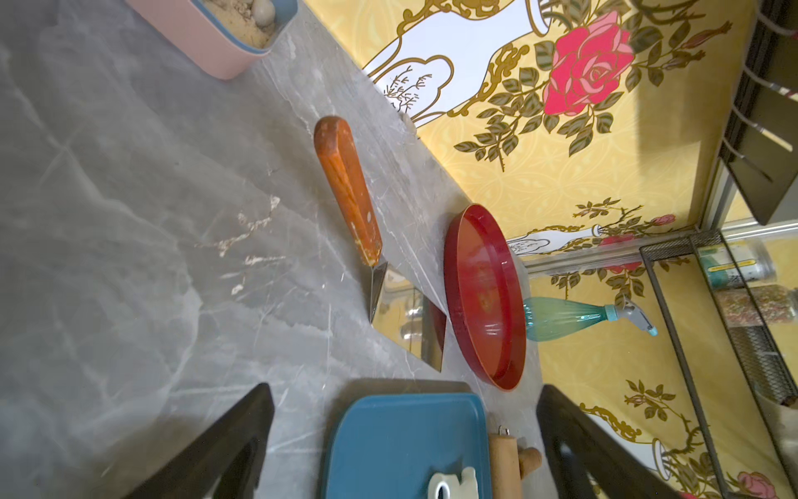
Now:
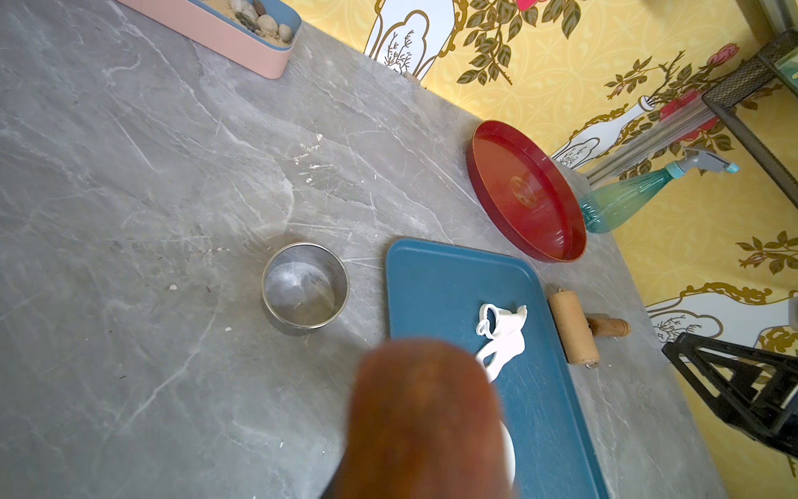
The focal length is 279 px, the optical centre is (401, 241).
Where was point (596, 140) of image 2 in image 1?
[547, 241]
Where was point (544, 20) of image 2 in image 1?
[559, 132]
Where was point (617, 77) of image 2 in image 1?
[588, 204]
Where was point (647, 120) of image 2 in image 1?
[590, 242]
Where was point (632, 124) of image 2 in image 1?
[579, 241]
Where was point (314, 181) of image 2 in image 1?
[246, 291]
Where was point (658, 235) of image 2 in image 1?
[570, 346]
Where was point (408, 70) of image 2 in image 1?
[408, 112]
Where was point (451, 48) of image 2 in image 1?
[464, 113]
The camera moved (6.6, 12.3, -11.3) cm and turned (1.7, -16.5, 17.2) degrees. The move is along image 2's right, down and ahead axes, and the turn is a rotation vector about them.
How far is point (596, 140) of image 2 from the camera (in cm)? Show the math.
In image 1: (547, 241)
Lens distortion: small
Corrected for the turn = (547, 241) rotated by (-1.7, 16.5, -17.2) degrees = (662, 183)
Disparity in x = 662 - 596 = 66 px
Pixels from centre = 662 - 401 = 261 px
Depth = (focal length * move right - pixels from centre * move ahead) / disparity = (279 * 6.6 - 261 * (-11.3)) / 66 = (1841.4 - (-2949.3)) / 66 = 4790.7 / 66 = 72.6 cm
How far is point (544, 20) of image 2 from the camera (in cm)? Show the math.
In image 1: (559, 132)
Lens distortion: small, but non-square pixels can throw off triangulation
Estimated depth: about 49.3 cm
